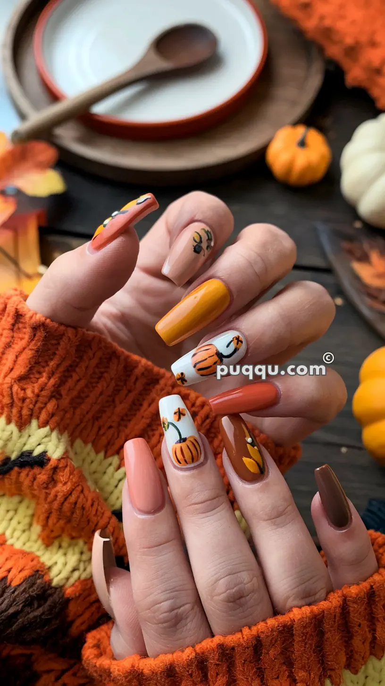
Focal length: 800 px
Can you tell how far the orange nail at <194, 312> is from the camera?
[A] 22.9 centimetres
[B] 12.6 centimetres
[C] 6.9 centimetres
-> A
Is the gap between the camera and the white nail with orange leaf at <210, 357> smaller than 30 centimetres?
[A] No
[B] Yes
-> B
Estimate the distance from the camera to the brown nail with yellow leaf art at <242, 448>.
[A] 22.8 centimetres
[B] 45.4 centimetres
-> A
